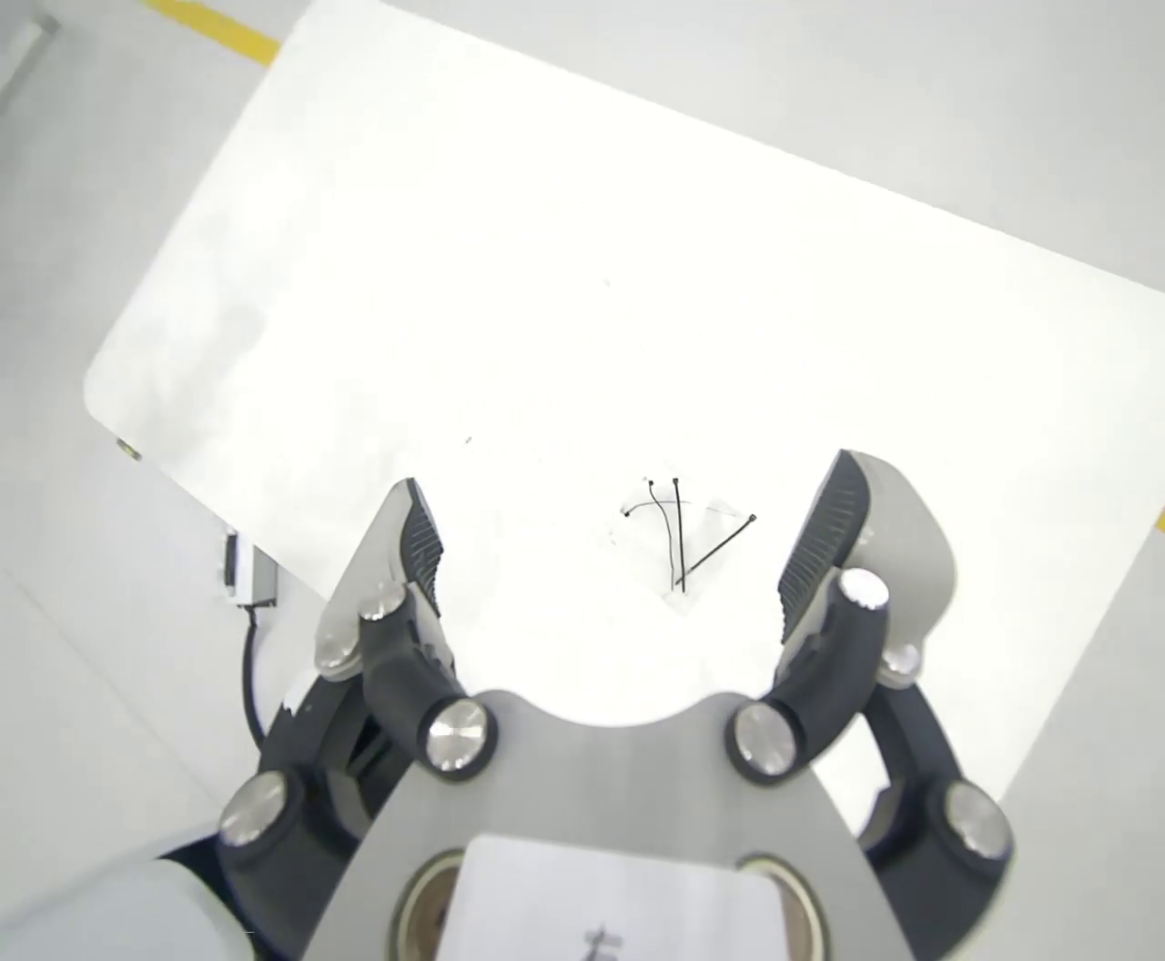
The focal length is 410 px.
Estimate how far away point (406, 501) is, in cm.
10.7
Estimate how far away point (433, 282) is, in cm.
42.5
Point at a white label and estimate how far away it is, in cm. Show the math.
Position in the image: (523, 899)
Edge pixels: (453, 898), (779, 898)
Apparent span = 779 − 453 = 326 px
Actual span ≈ 3.4 cm
Distance = focal length × actual span / apparent span = 410 × 3.4 / 326 = 4.3 cm
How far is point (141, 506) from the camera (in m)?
1.282
